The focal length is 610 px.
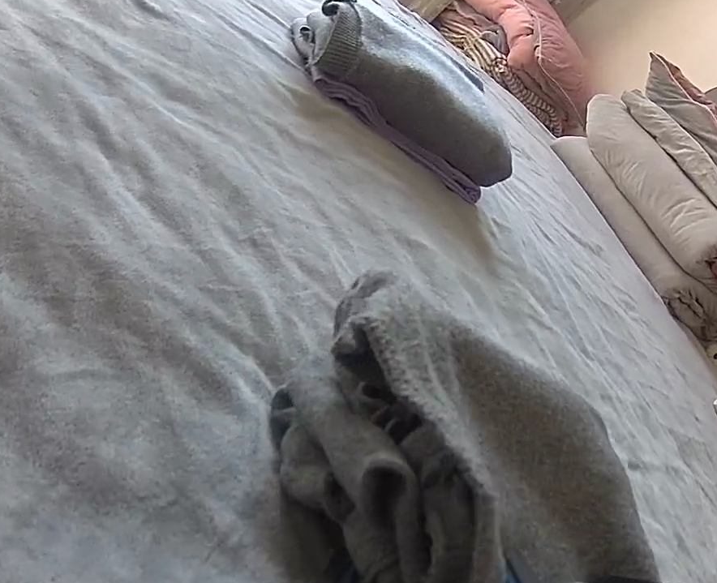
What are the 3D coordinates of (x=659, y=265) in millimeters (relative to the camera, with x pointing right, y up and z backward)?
(667, 82, -1251)

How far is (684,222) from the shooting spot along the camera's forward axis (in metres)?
1.239

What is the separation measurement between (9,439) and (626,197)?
147.7cm

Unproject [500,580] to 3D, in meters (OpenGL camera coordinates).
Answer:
(0.027, -0.055, -0.105)

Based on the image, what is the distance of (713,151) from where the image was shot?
134.4 centimetres

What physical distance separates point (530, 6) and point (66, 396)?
2465mm

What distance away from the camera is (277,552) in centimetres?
13.7

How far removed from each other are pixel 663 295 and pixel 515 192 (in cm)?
70.7

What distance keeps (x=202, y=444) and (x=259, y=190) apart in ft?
0.466

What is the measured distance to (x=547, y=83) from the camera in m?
2.096

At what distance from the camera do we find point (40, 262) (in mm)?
150

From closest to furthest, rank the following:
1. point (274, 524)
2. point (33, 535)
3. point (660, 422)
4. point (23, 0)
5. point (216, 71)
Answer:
point (33, 535), point (274, 524), point (23, 0), point (216, 71), point (660, 422)

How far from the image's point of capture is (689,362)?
3.227 feet

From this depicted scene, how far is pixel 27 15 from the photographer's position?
0.732ft

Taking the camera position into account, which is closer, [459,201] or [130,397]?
[130,397]

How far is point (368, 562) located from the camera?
11.8 centimetres

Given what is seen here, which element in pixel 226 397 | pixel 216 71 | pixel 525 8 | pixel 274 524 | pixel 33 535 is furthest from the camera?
pixel 525 8

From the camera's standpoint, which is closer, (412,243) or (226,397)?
(226,397)

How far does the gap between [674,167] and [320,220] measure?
1.343 meters

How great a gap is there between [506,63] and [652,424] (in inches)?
74.98

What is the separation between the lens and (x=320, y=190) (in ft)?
1.024

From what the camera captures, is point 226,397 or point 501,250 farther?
point 501,250

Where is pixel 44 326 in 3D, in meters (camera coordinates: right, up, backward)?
(-0.079, -0.005, -0.138)
